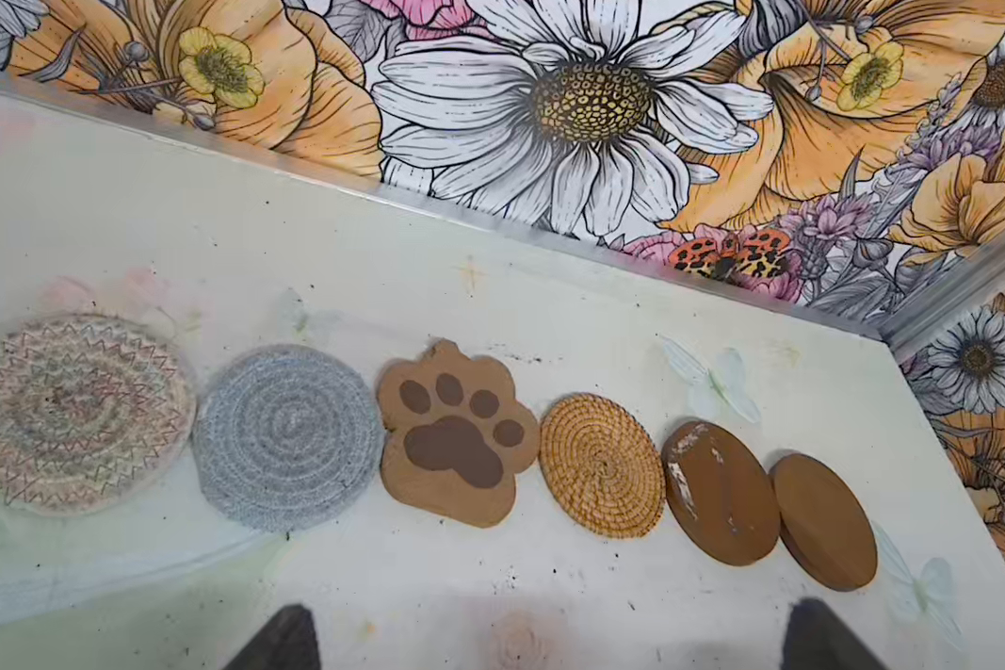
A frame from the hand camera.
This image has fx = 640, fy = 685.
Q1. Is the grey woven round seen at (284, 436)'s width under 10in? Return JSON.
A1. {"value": true}

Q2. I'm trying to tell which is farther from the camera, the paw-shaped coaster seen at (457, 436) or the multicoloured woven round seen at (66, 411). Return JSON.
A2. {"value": "paw-shaped coaster"}

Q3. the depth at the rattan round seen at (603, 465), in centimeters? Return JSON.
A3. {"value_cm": 47}

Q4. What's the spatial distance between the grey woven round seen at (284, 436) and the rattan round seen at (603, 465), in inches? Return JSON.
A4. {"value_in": 9}

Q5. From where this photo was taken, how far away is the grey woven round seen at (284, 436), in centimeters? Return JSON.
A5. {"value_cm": 37}

